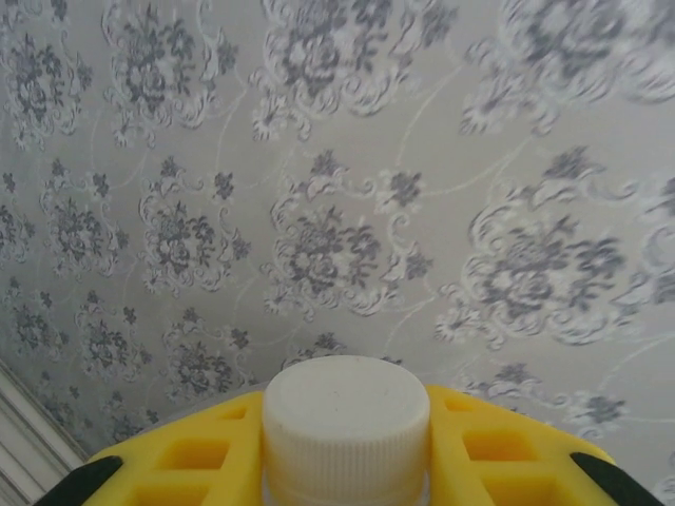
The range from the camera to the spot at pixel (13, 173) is 25.8 cm.
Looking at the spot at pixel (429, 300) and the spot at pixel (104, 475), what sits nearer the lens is the spot at pixel (104, 475).
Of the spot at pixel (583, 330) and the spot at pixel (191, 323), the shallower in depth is the spot at pixel (583, 330).
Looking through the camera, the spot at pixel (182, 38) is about 17.2 cm away.
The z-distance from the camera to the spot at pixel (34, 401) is 36.4 cm.
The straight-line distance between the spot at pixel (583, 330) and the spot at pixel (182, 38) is 19.8 cm.
